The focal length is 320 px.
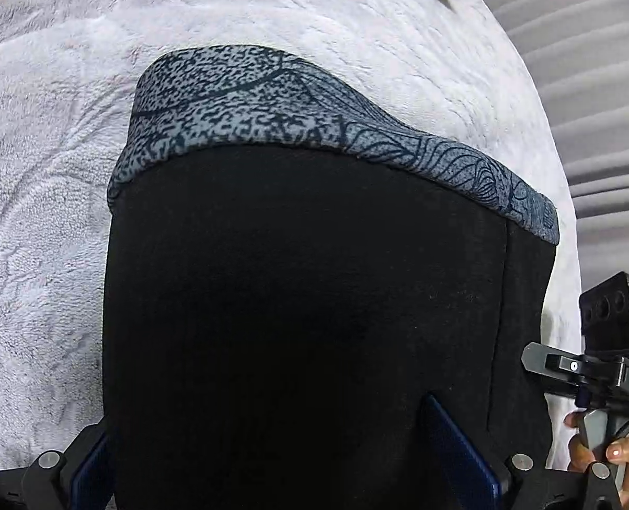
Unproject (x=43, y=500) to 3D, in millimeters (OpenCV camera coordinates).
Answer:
(-60, 53, 35)

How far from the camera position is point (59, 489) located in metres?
0.043

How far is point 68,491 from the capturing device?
0.044m

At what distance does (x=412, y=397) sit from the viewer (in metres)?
0.103

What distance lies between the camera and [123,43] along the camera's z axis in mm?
102

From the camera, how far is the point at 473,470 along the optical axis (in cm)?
6.7

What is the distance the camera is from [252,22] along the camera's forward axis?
0.138 meters

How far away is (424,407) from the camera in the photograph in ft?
0.341

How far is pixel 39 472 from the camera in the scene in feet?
0.143

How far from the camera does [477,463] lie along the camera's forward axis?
6.6cm
